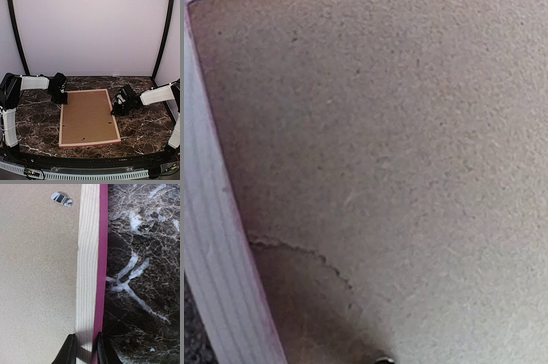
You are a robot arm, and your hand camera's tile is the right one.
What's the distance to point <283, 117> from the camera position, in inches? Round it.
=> 4
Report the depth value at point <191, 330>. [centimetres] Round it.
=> 9
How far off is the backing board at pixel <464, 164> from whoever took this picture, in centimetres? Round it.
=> 10
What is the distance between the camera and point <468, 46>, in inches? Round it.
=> 4
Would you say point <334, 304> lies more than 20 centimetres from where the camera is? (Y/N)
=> N
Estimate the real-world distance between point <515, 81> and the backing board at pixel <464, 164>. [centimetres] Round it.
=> 3
